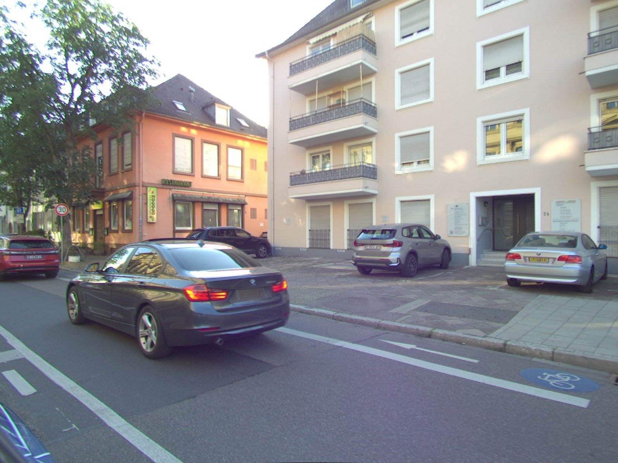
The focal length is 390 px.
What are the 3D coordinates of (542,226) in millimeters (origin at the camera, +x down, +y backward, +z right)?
(-164, -12637, 7771)

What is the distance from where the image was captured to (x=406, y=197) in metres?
16.0

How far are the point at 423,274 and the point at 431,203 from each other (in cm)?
404

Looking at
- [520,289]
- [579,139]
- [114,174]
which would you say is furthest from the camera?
[114,174]

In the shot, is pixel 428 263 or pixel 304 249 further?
pixel 304 249

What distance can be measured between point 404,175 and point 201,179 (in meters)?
14.7

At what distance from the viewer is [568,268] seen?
8067mm

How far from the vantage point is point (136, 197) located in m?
22.4

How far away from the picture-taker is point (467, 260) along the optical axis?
14273 mm

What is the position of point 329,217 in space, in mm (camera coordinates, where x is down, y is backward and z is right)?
(-681, -18932, 998)

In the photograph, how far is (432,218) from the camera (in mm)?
15239

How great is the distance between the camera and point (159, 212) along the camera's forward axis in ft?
76.9

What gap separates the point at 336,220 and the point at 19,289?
12269 millimetres

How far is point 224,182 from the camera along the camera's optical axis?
26925mm

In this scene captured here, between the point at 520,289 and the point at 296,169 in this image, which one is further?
the point at 296,169

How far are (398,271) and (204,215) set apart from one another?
60.0ft

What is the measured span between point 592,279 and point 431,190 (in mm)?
7604

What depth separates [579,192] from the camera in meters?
12.0

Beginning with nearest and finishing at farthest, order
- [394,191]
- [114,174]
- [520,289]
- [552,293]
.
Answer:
[552,293], [520,289], [394,191], [114,174]

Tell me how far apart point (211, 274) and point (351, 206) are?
46.0 ft

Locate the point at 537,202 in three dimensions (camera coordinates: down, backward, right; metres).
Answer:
(-1.08, -14.47, 8.66)

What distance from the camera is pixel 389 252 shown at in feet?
36.5

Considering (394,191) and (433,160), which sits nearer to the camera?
(433,160)
